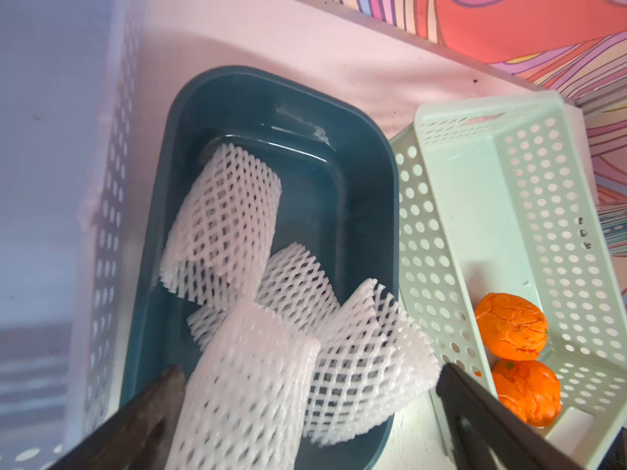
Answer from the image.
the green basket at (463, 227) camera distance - 0.329 meters
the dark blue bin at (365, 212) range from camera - 0.231 meters
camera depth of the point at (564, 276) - 0.345 meters
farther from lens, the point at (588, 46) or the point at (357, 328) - the point at (588, 46)
